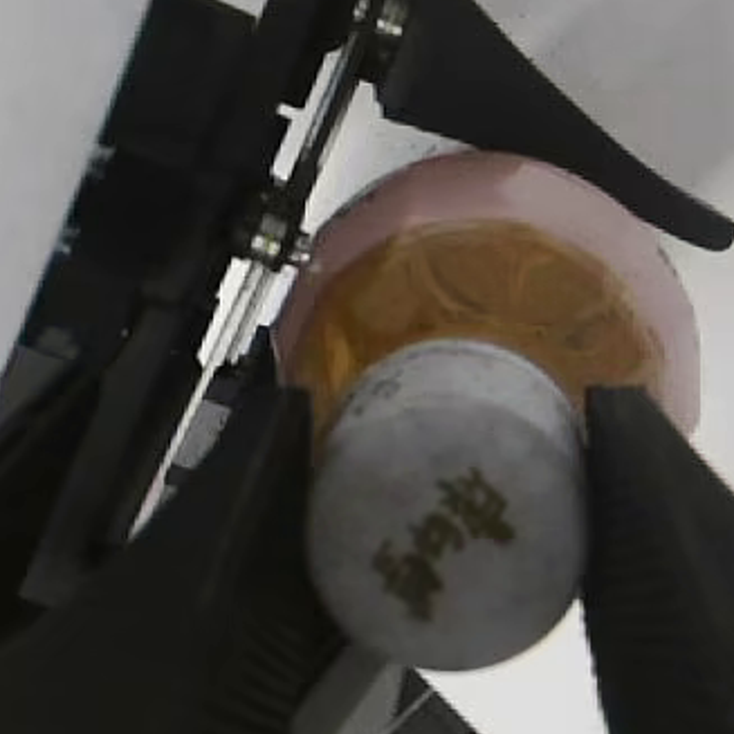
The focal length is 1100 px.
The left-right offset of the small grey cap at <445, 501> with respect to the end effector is 1 millimetre left.
